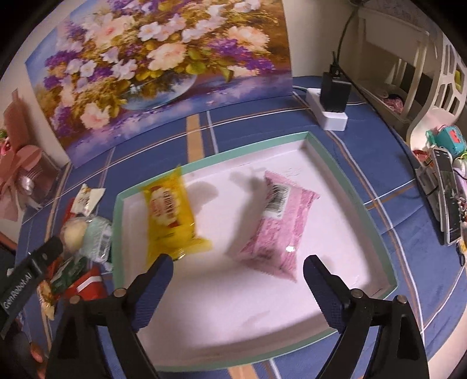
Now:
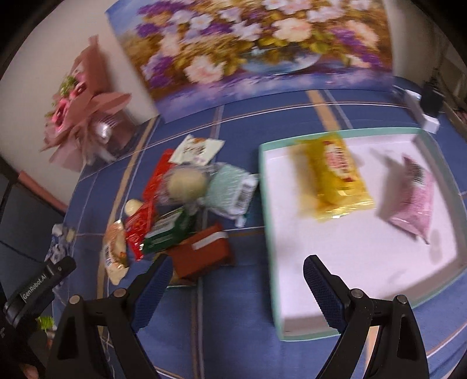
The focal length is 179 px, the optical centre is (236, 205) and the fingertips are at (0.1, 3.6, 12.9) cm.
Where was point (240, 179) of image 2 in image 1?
[101, 230]
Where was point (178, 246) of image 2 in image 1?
[68, 289]
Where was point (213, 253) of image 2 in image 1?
[88, 294]
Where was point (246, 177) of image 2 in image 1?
[105, 229]
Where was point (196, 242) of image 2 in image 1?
[79, 286]
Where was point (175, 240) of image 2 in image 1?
[65, 284]
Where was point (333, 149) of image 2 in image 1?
[161, 194]
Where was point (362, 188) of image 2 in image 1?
[190, 231]
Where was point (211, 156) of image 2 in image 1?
[94, 205]
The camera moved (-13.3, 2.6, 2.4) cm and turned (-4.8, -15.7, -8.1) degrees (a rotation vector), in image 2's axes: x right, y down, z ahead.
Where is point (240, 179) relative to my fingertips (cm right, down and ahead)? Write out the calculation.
Same point in image 1: (101, 230)
Lens distortion: too large to triangulate
Depth ≈ 21.5 cm
Right of the camera = (x − centre x) × depth ÷ focal length = (240 − 236) × 21.5 ÷ 179 = 0.5 cm
Down from the camera = (y − centre y) × depth ÷ focal length = (179 − 205) × 21.5 ÷ 179 = -3.1 cm
Offset = (right, down, depth) − fingertips = (0.5, -3.1, 21.5) − (0.1, 3.6, 12.9) = (0.4, -6.7, 8.6) cm
Between the fingers? no
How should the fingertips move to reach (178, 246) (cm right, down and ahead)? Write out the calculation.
Same point in image 1: (68, 289)
Lens distortion: too large to triangulate
Depth ≈ 18.8 cm
Right of the camera ≈ -6.5 cm
Down from the camera ≈ 4.6 cm
Offset = (right, down, depth) − fingertips = (-6.5, 4.6, 18.8) − (0.1, 3.6, 12.9) = (-6.6, 1.0, 5.9) cm
Between the fingers? no
